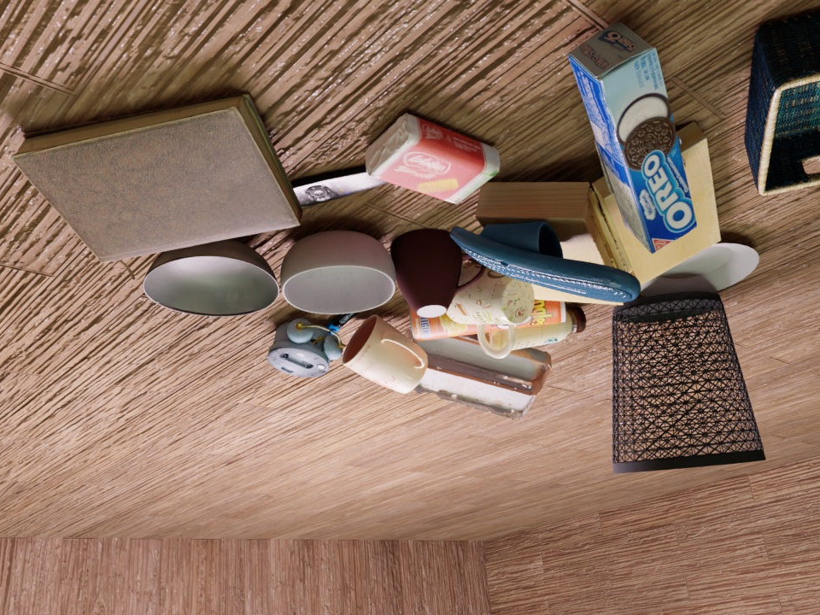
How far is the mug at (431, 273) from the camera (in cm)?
94.9
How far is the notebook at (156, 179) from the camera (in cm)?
74.2
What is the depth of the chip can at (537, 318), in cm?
109.0
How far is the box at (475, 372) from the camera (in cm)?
122.1
